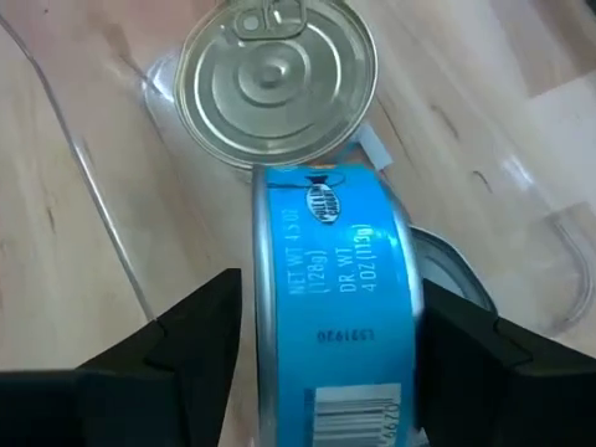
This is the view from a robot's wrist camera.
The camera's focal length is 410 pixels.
State the distance between the gripper fingertips and the blue-labelled can. Report lengths in cm. Tell me briefly. roughly 3.3 centimeters
How should the jaws travel relative to themselves to get to the lid at [275, 93]? Report lengths in cm. Tell me briefly. You'd move 1.3 centimeters left, 4.6 centimeters up and 8.2 centimeters forward.
